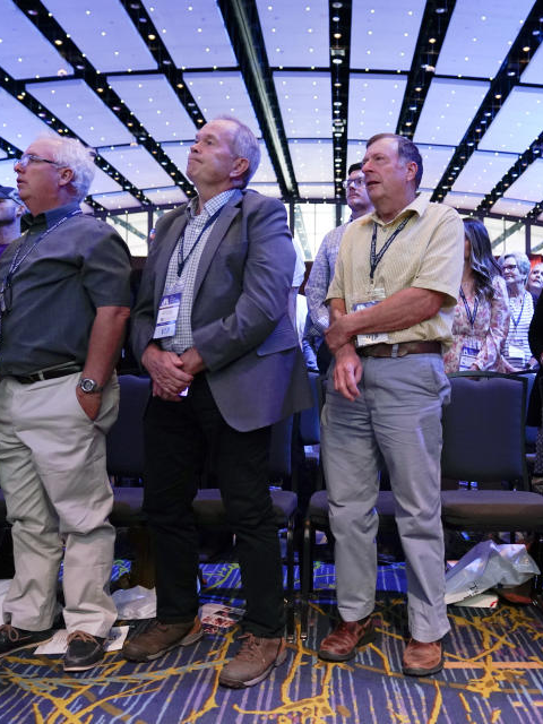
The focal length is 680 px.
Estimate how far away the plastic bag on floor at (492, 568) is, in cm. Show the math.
Edge pixels: (444, 598), (540, 571)
Real size ≈ 39.8 cm
Apparent size = sqrt((540 - 444)^2 + (598 - 571)^2) = 100 px
Distance from the camera = focal length * real size / apparent size = 680 * 39.8 / 100 = 270.6 cm
